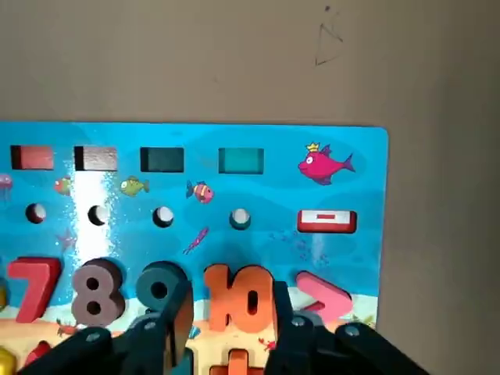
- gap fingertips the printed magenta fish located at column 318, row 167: 8.2 centimeters
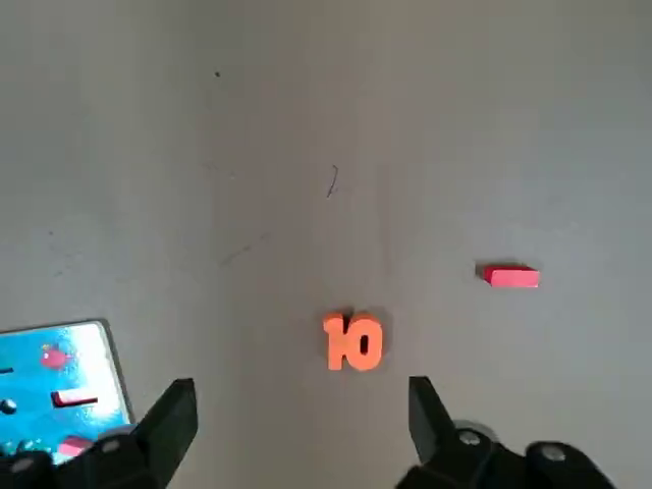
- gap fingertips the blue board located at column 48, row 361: 22.5 centimeters
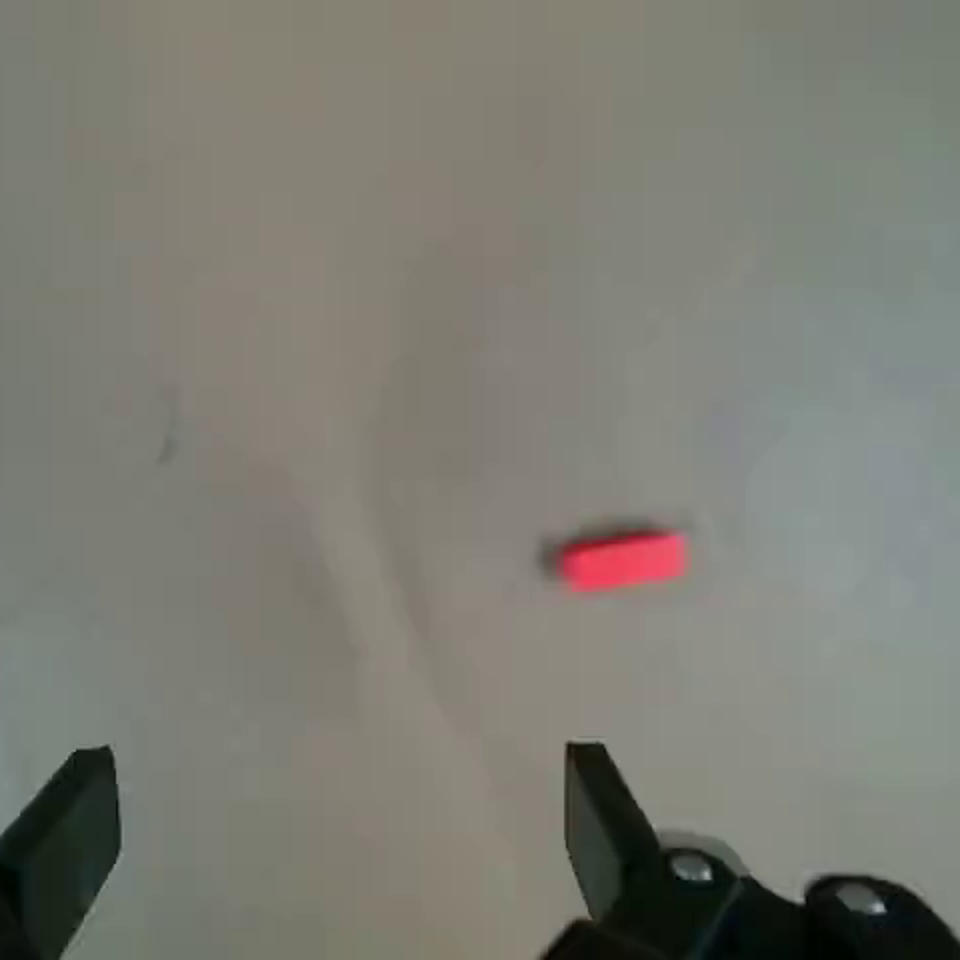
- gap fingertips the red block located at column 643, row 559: 10.3 centimeters
